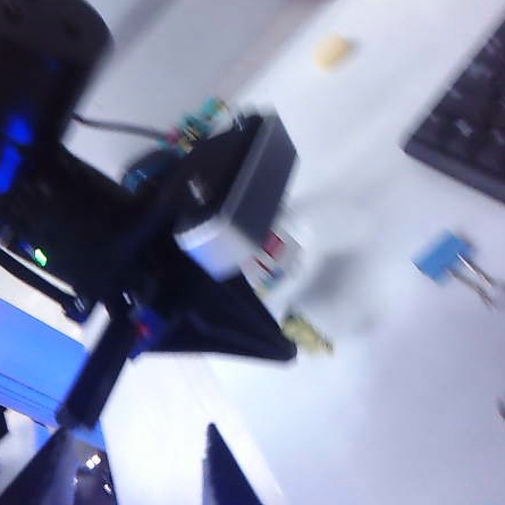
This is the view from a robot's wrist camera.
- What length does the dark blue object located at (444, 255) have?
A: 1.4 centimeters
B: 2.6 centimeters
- B: 2.6 centimeters
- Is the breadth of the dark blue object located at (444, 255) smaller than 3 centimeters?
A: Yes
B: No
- A: Yes
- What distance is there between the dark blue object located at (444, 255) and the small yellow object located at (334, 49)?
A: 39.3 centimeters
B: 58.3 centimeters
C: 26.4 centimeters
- C: 26.4 centimeters
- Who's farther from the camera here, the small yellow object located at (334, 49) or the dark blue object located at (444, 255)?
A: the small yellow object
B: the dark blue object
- A: the small yellow object
